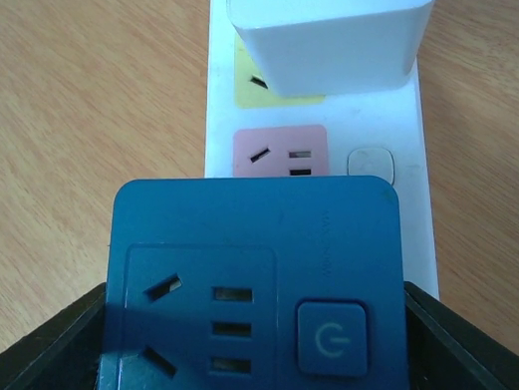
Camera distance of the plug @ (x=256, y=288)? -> 7.6 cm
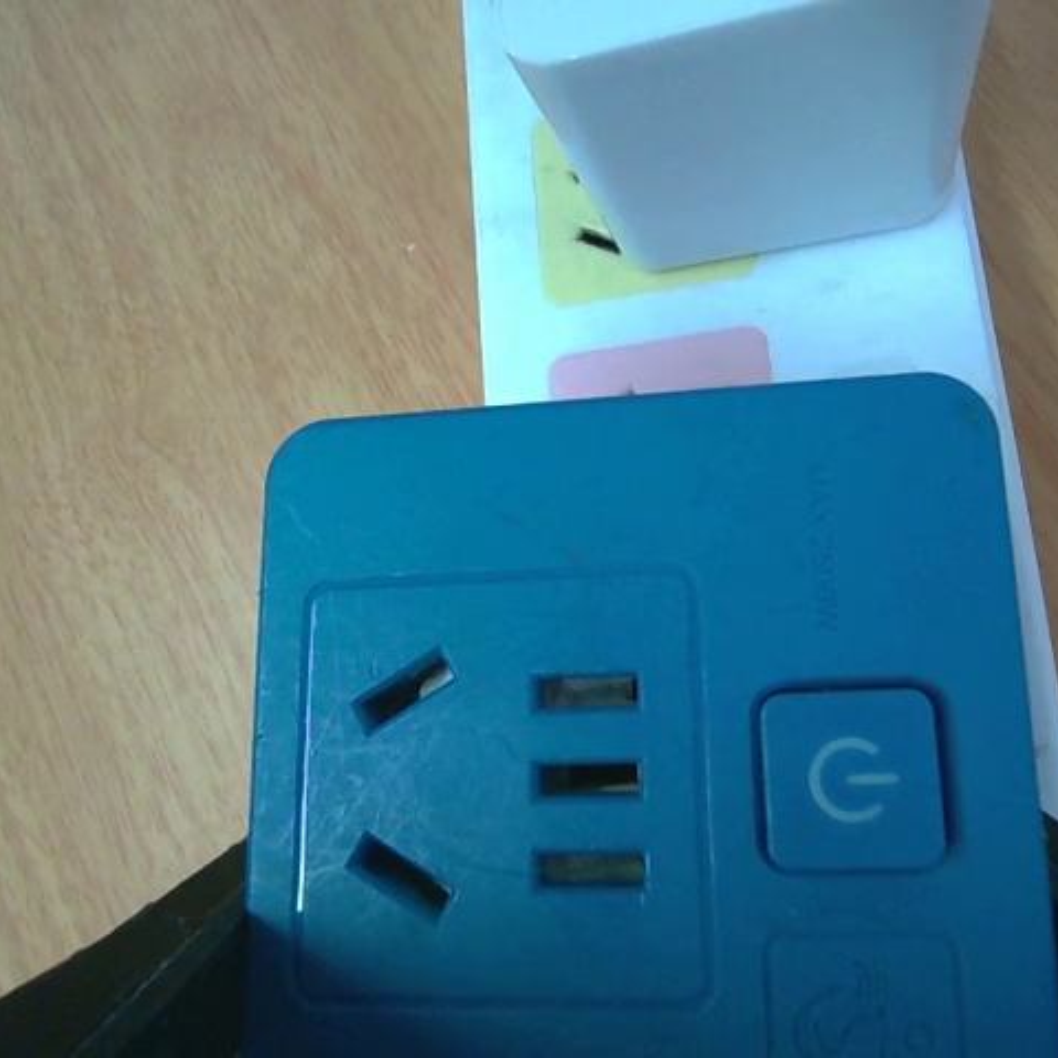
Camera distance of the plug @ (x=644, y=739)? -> 6.7 cm
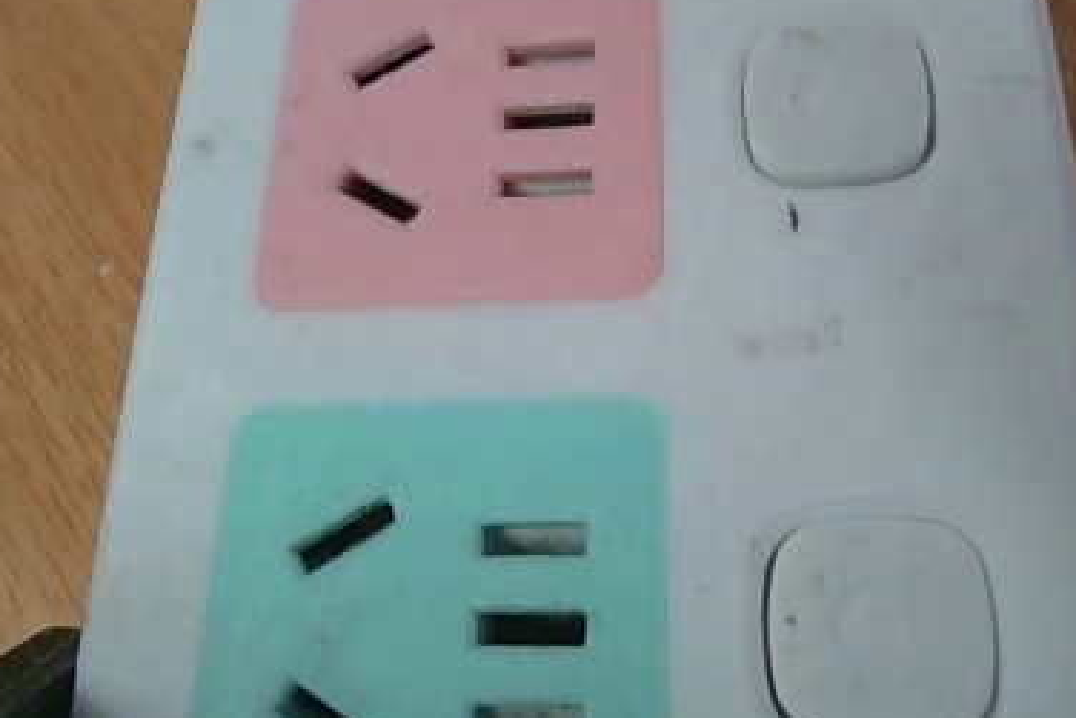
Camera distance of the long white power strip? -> 7.9 cm
